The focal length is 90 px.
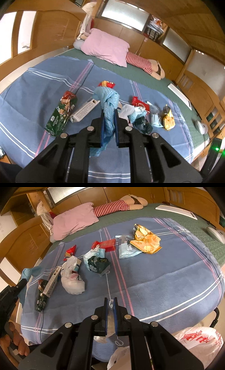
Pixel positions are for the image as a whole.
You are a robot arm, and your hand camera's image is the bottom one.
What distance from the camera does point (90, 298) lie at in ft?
0.761

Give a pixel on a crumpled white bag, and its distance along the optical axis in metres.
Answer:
[71,283], 0.219 metres

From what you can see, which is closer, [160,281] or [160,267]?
[160,281]

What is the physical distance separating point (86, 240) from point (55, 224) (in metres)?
0.601

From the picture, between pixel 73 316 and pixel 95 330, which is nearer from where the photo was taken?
pixel 95 330

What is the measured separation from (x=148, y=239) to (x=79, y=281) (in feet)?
0.826

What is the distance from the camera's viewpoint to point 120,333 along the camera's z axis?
0.061 metres

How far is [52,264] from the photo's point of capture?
0.442 m

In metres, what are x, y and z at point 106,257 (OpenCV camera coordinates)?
(-0.020, -0.080, 0.318)

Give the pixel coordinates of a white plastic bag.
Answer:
(199, 340)

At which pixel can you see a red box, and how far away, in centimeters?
(106, 244), 33.0 centimeters

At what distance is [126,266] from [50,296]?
1.044ft

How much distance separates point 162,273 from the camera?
8.25 inches

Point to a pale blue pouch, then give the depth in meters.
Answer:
(126,250), 0.273 meters

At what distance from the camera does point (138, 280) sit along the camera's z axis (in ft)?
0.729

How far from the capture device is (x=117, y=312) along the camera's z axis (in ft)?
0.273

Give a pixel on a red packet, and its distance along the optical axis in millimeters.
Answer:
(70, 252), 386 millimeters

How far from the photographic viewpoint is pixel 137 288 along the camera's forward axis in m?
0.208

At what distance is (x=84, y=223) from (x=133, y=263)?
693mm

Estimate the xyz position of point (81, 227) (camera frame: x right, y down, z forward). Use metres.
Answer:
(-0.275, -0.472, 0.672)

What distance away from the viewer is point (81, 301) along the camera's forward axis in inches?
9.18

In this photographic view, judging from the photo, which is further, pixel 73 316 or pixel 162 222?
pixel 162 222

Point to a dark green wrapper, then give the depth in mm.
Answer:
(99,266), 226 mm
